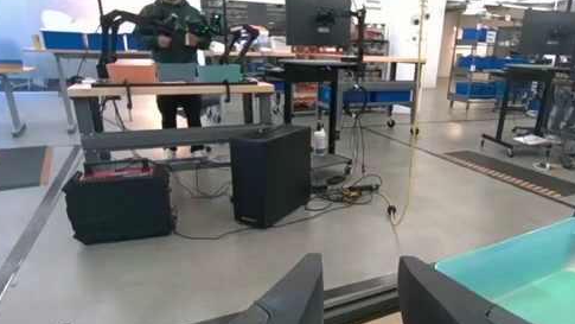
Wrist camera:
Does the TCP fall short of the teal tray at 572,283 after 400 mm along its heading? No
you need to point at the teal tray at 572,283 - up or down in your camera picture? Down
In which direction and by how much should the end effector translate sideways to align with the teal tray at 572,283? 268 mm right
